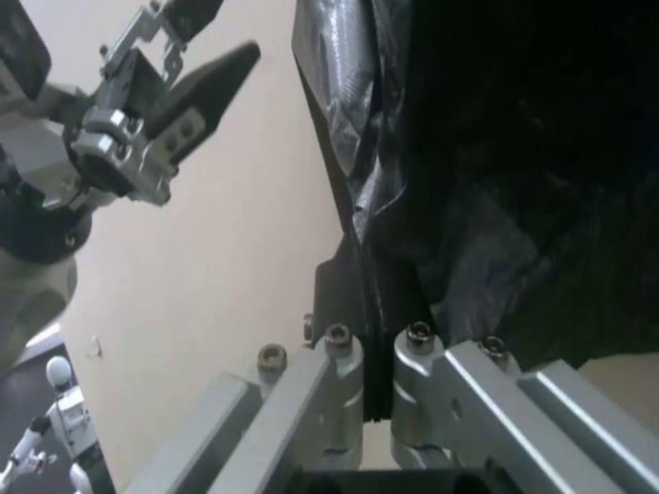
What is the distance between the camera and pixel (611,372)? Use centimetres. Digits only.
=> 28.3
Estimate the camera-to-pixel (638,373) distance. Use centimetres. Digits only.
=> 27.4
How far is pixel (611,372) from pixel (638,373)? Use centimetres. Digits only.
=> 1.7
